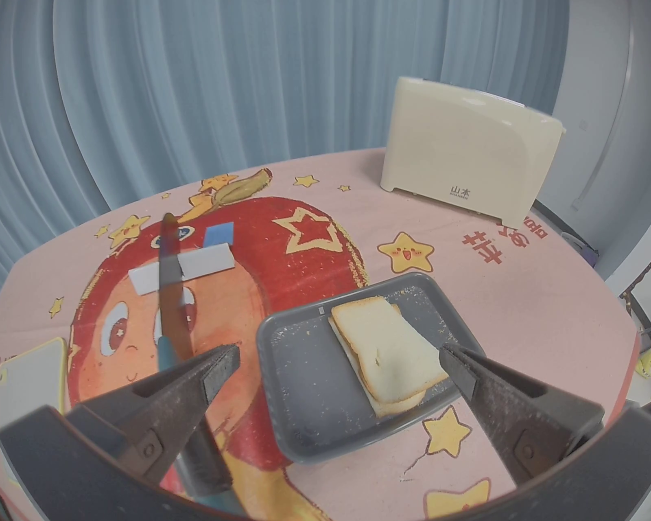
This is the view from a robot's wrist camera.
From the grey tray seen at (298, 389), how far is the knife seen at (169, 292)? Report lengths in cm. Return JSON. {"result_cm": 11.6}
Estimate the distance between the camera and the spot at pixel (226, 283). Report lengths in cm. Return JSON. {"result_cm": 20.2}
Would you say the grey tray seen at (298, 389) sits under 9.6 cm away from the camera? Return JSON. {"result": false}
